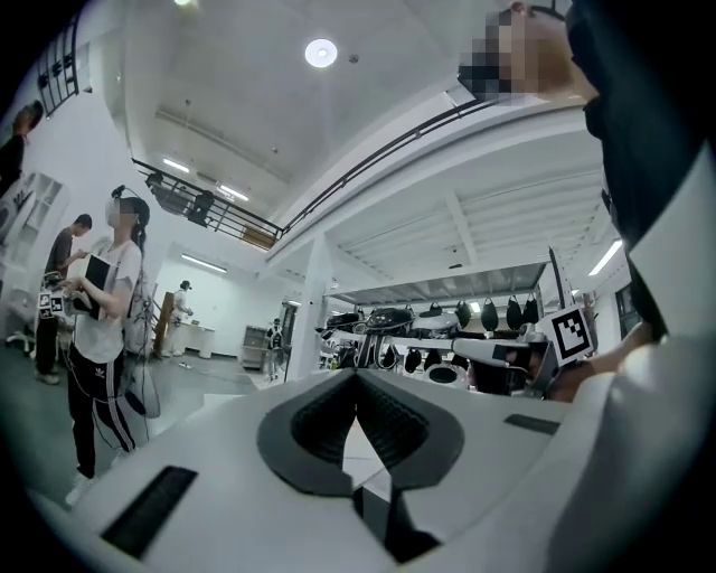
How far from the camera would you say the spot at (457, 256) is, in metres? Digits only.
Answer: 2.69
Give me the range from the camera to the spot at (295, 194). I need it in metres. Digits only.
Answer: 4.88
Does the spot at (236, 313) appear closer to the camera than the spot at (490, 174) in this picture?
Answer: no
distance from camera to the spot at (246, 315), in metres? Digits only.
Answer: 4.68
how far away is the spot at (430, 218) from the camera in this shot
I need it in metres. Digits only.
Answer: 1.95
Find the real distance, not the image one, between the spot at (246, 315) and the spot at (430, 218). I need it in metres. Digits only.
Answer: 5.42
